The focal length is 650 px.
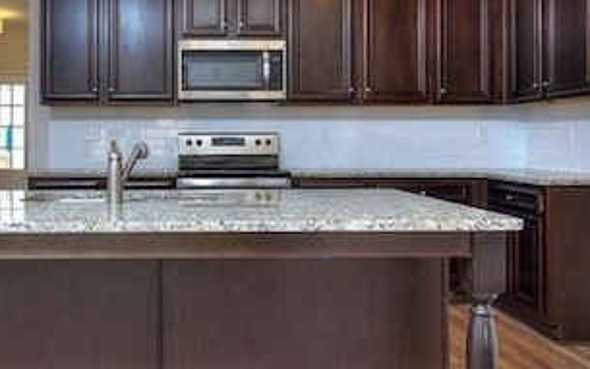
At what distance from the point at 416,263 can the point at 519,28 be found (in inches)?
112

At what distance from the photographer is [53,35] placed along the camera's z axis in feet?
13.7

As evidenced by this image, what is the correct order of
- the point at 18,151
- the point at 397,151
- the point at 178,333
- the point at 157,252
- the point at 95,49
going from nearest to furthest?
the point at 157,252, the point at 178,333, the point at 95,49, the point at 397,151, the point at 18,151

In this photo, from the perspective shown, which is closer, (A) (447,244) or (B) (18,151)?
(A) (447,244)

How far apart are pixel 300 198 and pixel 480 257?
0.74 m

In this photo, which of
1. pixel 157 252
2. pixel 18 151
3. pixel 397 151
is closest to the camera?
pixel 157 252

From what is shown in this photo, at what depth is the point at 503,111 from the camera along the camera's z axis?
5.02m

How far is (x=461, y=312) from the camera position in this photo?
428 centimetres

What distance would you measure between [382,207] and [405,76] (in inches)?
106

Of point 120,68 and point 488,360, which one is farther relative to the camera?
point 120,68

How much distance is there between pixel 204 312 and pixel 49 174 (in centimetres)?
229

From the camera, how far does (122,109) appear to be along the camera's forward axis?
457cm

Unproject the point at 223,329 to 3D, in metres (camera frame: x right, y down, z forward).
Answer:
(-0.24, 0.47, 2.13)

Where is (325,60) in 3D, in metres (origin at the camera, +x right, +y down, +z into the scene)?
(0.20, -0.85, 4.48)

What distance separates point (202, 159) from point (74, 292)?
246 cm

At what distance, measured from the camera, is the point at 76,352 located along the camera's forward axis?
206 cm

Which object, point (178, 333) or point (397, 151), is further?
point (397, 151)

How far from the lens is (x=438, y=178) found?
4.35 metres

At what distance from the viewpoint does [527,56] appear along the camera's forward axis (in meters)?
4.39

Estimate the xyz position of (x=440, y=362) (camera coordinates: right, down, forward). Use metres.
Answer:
(0.45, 0.57, 2.21)

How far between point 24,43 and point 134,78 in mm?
4835

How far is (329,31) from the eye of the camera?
4468 mm

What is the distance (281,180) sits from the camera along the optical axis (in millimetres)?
4219
